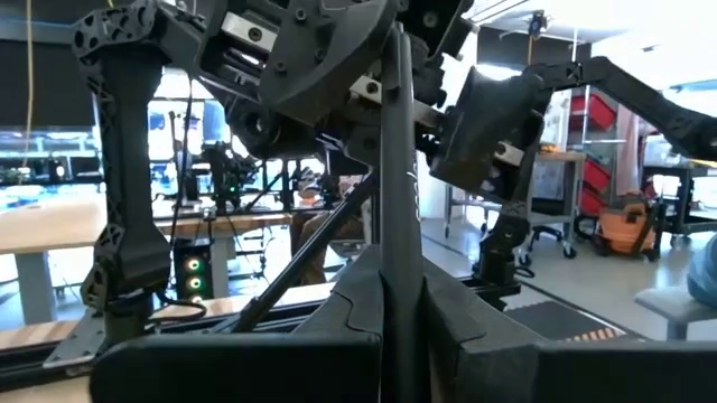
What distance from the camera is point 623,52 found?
4371mm

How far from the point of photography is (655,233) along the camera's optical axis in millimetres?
3072

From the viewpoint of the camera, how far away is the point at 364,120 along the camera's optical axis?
191mm

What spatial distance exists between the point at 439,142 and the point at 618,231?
3.662 meters

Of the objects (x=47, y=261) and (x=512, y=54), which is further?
(x=512, y=54)

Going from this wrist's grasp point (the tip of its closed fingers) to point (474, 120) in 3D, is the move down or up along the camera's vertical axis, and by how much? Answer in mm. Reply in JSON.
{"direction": "up", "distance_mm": 60}

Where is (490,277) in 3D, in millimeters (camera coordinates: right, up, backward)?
(234, -131, -661)

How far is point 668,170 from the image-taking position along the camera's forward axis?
324.6cm

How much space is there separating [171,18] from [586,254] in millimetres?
3674

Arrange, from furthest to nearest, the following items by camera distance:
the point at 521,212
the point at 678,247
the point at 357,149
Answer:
1. the point at 678,247
2. the point at 521,212
3. the point at 357,149

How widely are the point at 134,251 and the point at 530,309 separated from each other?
2.251 m

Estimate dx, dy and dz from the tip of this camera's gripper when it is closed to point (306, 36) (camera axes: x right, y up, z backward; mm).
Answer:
(-34, 93, -48)

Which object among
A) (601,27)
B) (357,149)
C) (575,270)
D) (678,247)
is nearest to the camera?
(357,149)

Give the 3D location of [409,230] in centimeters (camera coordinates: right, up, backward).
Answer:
(1.2, -0.6, -8.8)

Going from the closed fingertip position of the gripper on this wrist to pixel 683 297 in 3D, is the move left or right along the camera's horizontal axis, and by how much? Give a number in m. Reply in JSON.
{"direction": "right", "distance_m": 0.607}

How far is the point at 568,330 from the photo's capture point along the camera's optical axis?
1929mm

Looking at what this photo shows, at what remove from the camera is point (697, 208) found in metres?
3.133

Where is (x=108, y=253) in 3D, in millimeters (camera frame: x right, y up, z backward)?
(-299, -57, -423)

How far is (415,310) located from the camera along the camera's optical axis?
7.7cm

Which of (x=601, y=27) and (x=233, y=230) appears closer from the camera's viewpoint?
(x=233, y=230)

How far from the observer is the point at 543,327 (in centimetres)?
197.1

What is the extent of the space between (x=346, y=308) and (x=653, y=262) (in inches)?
151.45

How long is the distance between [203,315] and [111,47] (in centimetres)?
38.2

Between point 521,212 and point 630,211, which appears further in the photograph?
point 630,211

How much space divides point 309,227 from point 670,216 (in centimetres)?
320.1

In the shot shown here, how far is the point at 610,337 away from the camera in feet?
6.118

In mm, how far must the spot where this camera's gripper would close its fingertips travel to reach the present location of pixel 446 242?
3407
